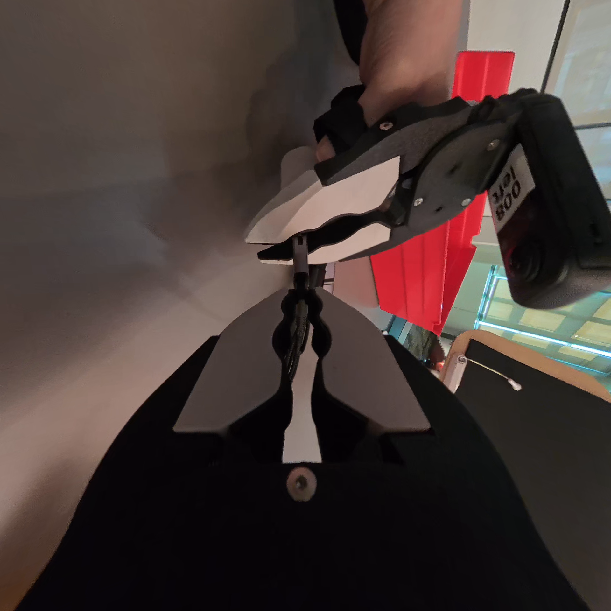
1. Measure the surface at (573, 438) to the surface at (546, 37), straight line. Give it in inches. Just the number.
110.6
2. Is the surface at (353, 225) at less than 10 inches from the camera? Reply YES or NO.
YES
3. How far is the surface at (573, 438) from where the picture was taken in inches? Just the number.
14.6
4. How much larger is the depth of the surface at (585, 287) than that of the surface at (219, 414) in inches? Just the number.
1.6
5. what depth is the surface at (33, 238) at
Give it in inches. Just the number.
4.2
